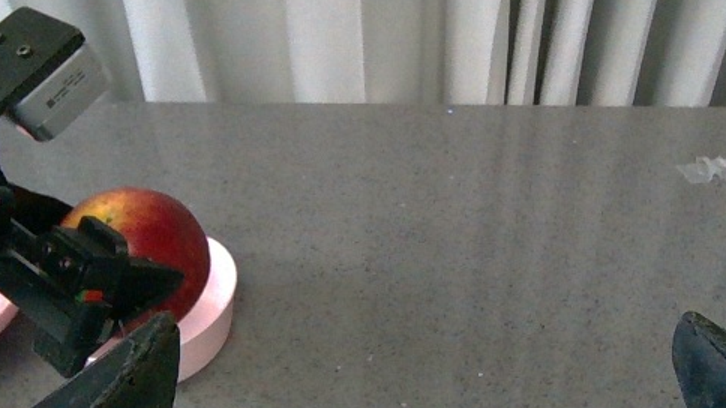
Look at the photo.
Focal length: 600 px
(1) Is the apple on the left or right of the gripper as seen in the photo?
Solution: left
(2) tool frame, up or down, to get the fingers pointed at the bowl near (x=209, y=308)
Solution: down
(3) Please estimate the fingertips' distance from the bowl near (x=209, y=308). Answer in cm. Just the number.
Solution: 30.8
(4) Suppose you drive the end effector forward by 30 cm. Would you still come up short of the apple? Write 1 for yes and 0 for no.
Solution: 0
